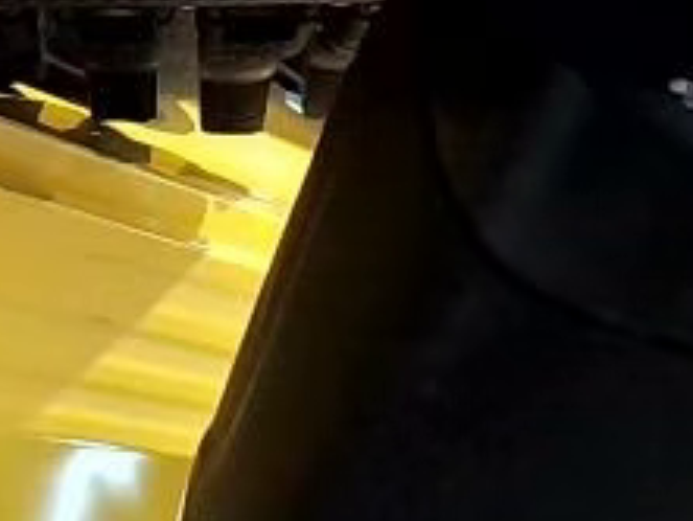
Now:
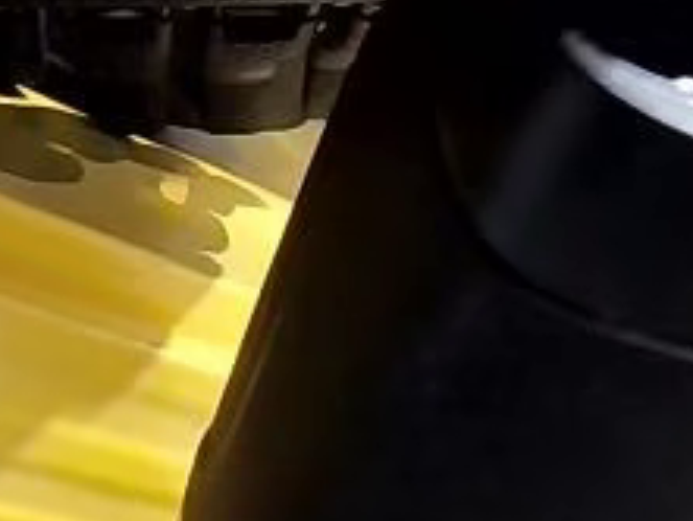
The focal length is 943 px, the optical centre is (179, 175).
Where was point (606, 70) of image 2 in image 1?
moved
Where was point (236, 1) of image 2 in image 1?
on the gripper
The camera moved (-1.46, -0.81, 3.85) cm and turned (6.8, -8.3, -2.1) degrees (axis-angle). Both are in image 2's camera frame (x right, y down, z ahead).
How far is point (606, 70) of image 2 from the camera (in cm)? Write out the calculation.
Same point in image 1: it moved, so can't triangulate
Estimated depth ≈ 5.5 cm
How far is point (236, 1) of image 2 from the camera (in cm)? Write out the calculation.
Same point in image 1: it moves with the camera, so can't triangulate
Estimated depth ≈ 8.8 cm
